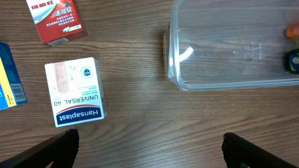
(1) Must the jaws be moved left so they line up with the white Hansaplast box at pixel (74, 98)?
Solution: yes
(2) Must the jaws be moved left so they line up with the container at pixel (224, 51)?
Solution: no
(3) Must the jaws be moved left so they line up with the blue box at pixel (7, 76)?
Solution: yes
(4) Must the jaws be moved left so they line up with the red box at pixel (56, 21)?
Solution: yes
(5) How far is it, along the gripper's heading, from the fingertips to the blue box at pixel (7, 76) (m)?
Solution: In the pointing direction, the distance still to close between the jaws and the blue box at pixel (7, 76) is 0.157 m.
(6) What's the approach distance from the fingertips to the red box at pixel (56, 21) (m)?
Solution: The approach depth from the fingertips to the red box at pixel (56, 21) is about 0.204 m.
